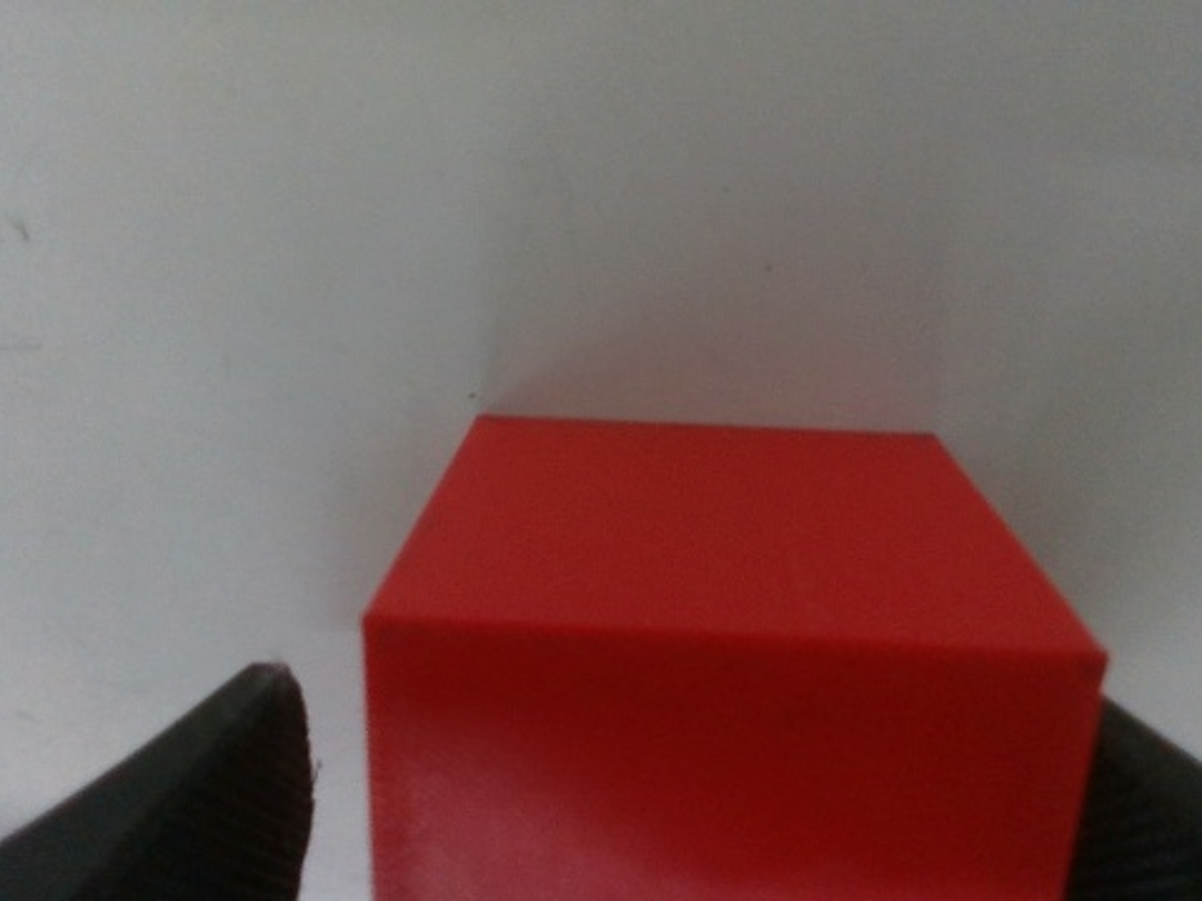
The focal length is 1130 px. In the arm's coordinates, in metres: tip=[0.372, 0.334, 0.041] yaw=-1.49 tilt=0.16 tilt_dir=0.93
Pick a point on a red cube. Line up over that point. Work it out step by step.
Red cube: at (732, 659)
Where the gripper would land: (649, 749)
Offset right in the picture: about 0.008 m
Offset up in the picture: about 0.021 m
Picture right, in the arm's axes = (cos(yaw), sin(yaw)) = (cos(-1.49), sin(-1.49)) = (0.081, -0.997)
Picture up, in the arm's axes = (-sin(yaw), cos(yaw)) = (0.997, 0.081)
Move = offset right * picture right + offset up * picture up = 0.008 * (0.081, -0.997) + 0.021 * (0.997, 0.081) = (0.022, -0.006) m
New position = tip + move = (0.372, 0.334) + (0.022, -0.006) = (0.394, 0.328) m
Distance to move = sqrt(0.022^2 + (-0.006)^2) = 0.023 m
Lined up to begin with (within 0.02 m)? 0.023 >= 0.02, so no
